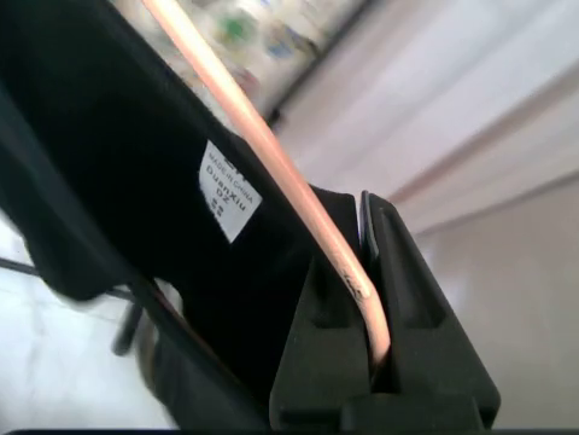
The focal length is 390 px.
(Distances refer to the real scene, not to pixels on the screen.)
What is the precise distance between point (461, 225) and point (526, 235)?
26.2 cm

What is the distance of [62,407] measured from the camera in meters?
0.878

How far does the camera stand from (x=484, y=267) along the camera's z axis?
126.4cm

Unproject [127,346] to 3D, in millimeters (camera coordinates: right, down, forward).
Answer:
(-392, 314, 985)

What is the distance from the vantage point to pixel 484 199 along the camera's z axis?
1.197m

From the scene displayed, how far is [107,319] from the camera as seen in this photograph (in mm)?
996

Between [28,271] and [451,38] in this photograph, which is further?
[28,271]

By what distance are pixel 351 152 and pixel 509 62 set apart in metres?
0.427

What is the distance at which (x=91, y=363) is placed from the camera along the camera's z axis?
0.937 m

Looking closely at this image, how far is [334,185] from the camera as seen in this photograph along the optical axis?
115.5 centimetres

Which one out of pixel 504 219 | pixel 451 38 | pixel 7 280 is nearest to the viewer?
pixel 451 38

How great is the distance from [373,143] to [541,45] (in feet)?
1.376

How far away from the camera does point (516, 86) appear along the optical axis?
0.786 meters

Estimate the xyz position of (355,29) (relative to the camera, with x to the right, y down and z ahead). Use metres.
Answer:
(0.134, -0.377, 0.768)

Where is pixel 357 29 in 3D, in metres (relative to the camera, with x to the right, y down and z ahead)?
(0.139, -0.377, 0.767)

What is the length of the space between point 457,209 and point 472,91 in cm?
53.3

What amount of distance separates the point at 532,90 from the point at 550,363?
0.722 metres

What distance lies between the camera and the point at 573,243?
1046 millimetres

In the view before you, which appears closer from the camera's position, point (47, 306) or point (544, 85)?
point (544, 85)

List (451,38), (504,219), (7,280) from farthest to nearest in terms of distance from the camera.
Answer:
(504,219)
(7,280)
(451,38)

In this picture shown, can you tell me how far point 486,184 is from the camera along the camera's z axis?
1.113 m

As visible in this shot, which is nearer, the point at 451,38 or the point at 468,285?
the point at 451,38

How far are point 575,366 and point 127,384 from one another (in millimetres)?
1121
